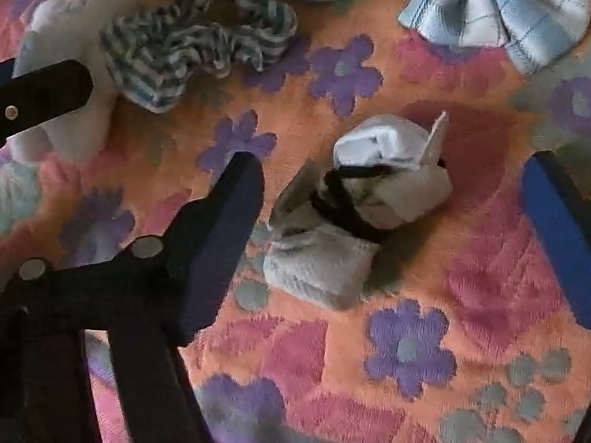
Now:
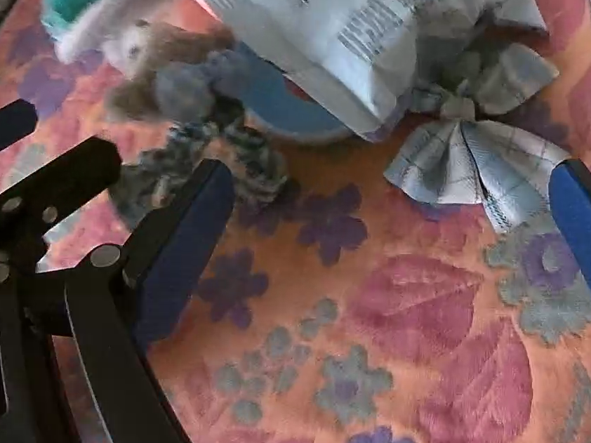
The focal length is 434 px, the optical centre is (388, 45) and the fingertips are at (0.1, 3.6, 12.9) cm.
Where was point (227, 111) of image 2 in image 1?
out of view
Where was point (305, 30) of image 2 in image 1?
out of view
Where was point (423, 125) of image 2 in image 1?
out of view
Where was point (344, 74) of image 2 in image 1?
out of view
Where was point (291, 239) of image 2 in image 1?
[300, 93]
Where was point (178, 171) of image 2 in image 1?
[180, 30]
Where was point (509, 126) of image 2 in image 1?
out of view
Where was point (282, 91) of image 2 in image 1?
out of view
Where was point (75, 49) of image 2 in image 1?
out of view
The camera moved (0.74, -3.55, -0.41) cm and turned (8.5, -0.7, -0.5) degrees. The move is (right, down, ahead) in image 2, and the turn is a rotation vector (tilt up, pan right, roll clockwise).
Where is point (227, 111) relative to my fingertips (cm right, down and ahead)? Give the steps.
In image 1: out of view, so can't triangulate
Depth ≈ 16.9 cm
Right of the camera ≈ -6.7 cm
Down from the camera ≈ 2.7 cm
From the fingertips = (right, down, depth) - fingertips = (-6.7, 2.7, 16.9) - (0.1, 3.6, 12.9) = (-6.8, -0.9, 4.0) cm
Between the fingers? no
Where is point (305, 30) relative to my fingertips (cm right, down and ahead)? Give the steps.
In image 1: out of view, so can't triangulate
Depth ≈ 13.5 cm
Right of the camera = (x - centre x) * depth / focal length = (305 - 388) * 13.5 / 434 = -2.6 cm
Down from the camera = (y - centre y) * depth / focal length = (30 - 45) * 13.5 / 434 = -0.5 cm
From the fingertips = (right, down, depth) - fingertips = (-2.6, -0.5, 13.5) - (0.1, 3.6, 12.9) = (-2.7, -4.1, 0.6) cm
Between the fingers? no
